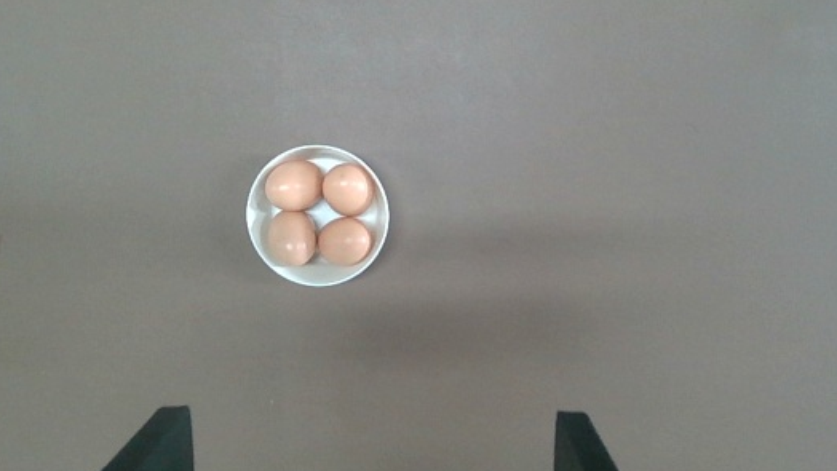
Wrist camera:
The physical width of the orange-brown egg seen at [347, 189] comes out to 40mm.
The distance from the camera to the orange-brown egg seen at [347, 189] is 509mm.
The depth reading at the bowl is 534mm.
